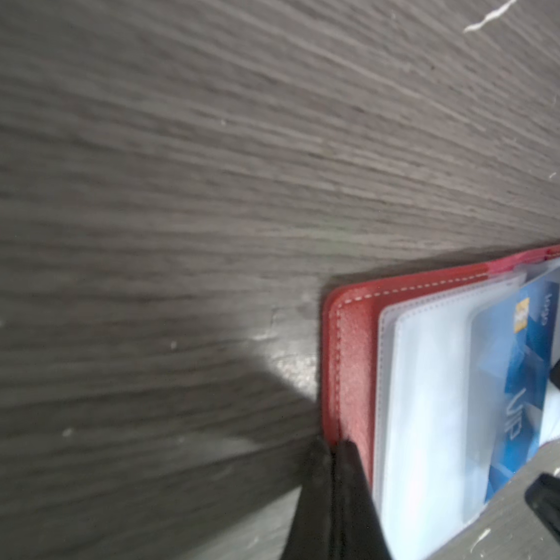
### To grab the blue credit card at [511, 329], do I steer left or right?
Right, no doubt.

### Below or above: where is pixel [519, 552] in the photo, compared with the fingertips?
In the photo, pixel [519, 552] is below the fingertips.

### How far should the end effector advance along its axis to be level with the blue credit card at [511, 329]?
About 4 cm along the axis.

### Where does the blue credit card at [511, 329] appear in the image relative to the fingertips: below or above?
In the image, the blue credit card at [511, 329] is above the fingertips.

